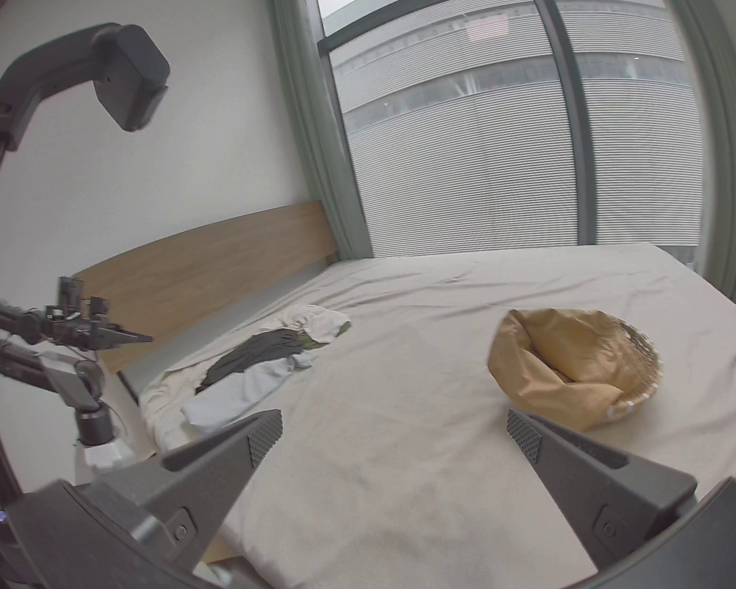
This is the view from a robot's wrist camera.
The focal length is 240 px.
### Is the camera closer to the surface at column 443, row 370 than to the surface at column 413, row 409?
nope

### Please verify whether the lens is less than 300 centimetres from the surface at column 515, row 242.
yep

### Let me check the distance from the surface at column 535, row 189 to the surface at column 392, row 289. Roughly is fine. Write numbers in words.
ninety-nine centimetres

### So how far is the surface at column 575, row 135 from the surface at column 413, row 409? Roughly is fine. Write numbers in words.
one hundred forty-four centimetres

